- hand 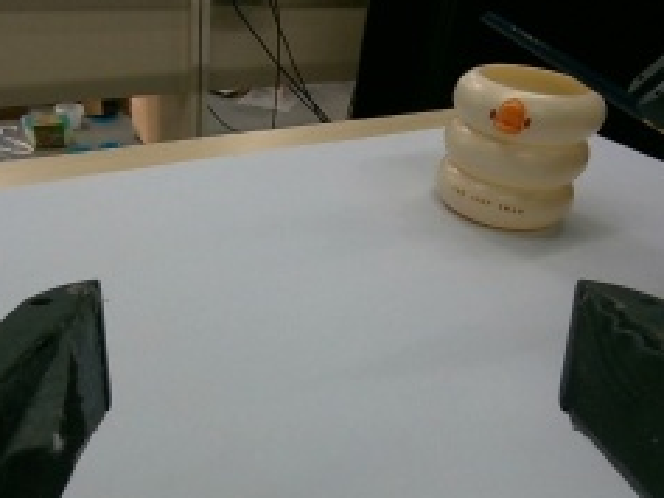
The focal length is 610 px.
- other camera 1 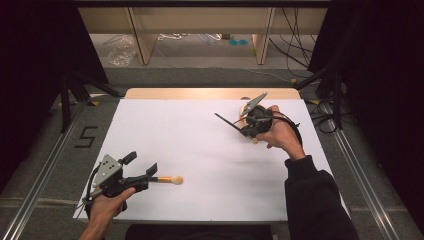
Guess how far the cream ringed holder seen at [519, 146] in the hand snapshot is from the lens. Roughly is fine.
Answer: 412 mm.
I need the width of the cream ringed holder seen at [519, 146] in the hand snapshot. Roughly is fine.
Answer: 101 mm.
